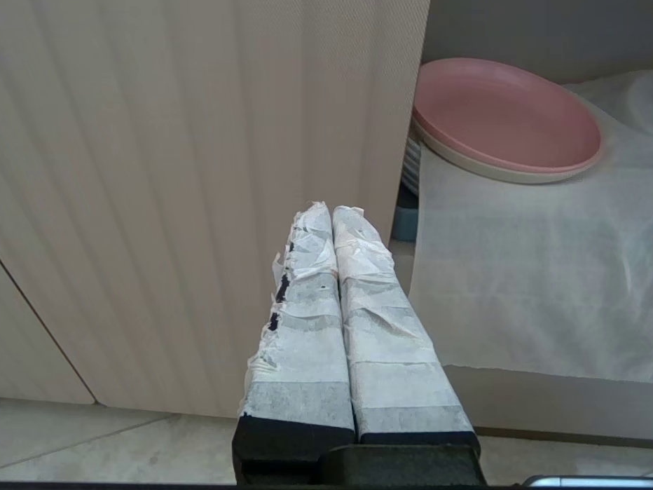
Compared with the spot at (x=421, y=271), is the spot at (x=141, y=199) closer to the camera? Write 1 for yes and 0 for no.

1

How far is the spot at (x=535, y=319) from the spot at (x=111, y=245)?

45.6 centimeters

What is the depth value of the spot at (x=111, y=245)?

45.2 centimeters

depth of the spot at (x=431, y=194)

45.3 centimeters

distance from camera to the spot at (x=125, y=327)?

55.2 centimeters

